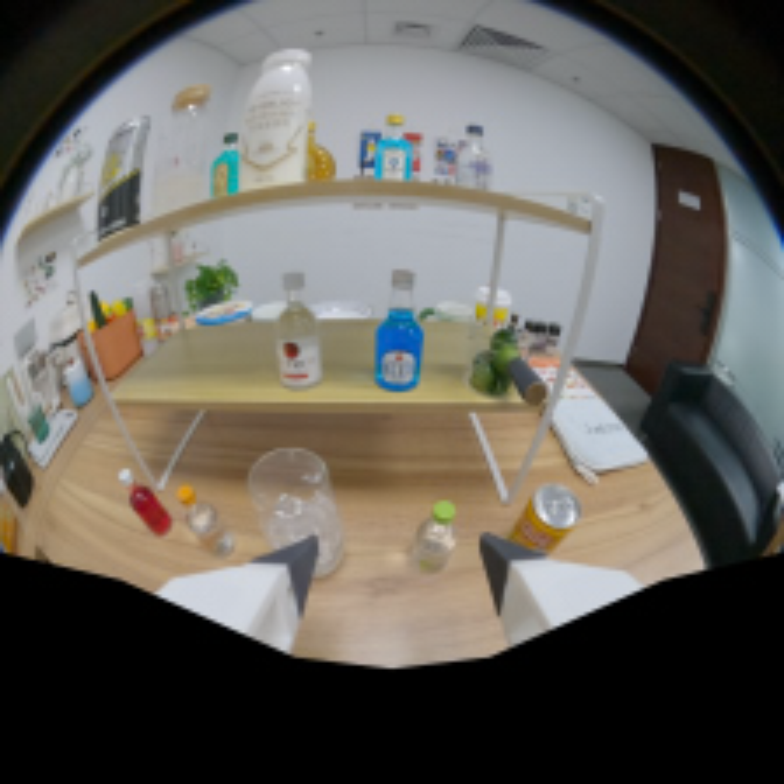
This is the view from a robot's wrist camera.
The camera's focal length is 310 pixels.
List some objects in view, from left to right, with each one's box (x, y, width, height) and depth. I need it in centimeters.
1. two-tier wooden shelf: [74, 178, 528, 326]; 29.6 cm
2. small red bottle: [119, 469, 53, 67]; 24.1 cm
3. clear liquor bottle: [178, 486, 56, 70]; 23.4 cm
4. small bottle orange cap: [178, 486, 18, 18]; 22.3 cm
5. clear glass pitcher: [248, 448, 95, 130]; 26.4 cm
6. clear liquor bottle: [276, 273, 46, 115]; 23.0 cm
7. clear liquor bottle: [374, 270, 50, 122]; 23.8 cm
8. clear liquor bottle: [374, 116, 39, 66]; 23.3 cm
9. clear liquor bottle: [413, 500, 42, 70]; 24.0 cm
10. small bottle green cap: [430, 500, 25, 25]; 23.1 cm
11. clear liquor bottle: [458, 126, 36, 63]; 23.7 cm
12. yellow soda can: [508, 483, 73, 70]; 23.1 cm

